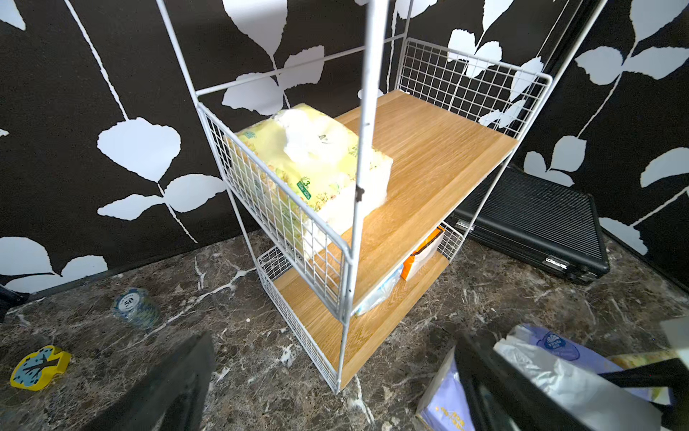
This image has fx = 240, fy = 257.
The surface at (450,178) and the surface at (507,58): which of them is farther from the lens?
the surface at (507,58)
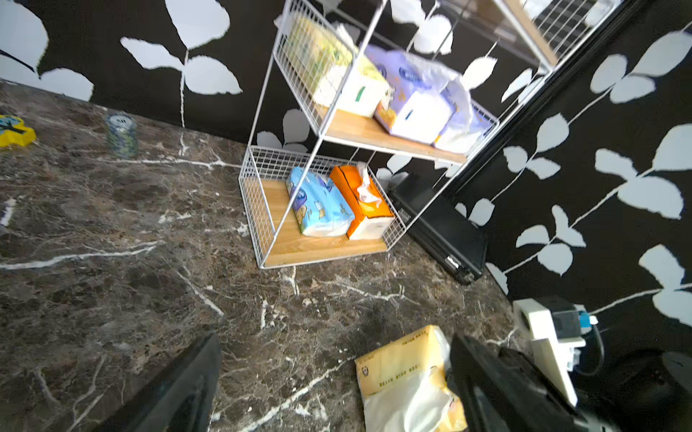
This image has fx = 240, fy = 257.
The surface at (519,233) and the surface at (365,167): which of them is farther from the lens?
the surface at (519,233)
